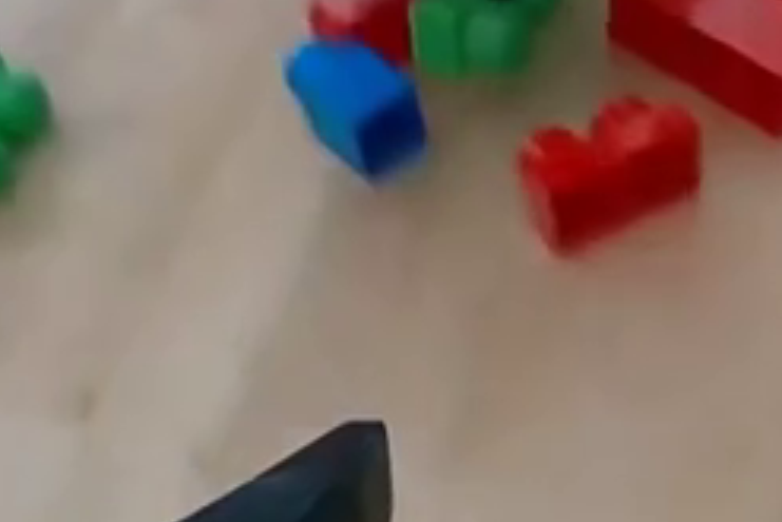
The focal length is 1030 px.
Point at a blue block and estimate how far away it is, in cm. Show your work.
Pixel: (356, 96)
Opposite edges: (303, 48), (413, 158)
Span in the image = sqrt((413 - 303)**2 + (158 - 48)**2) = 156 px
Physical span ~ 6.1 cm
Depth = focal length * physical span / span in the image = 1030 * 6.1 / 156 = 40.3 cm
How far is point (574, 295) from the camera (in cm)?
37.2
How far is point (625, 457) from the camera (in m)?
0.334
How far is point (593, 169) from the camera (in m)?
0.366
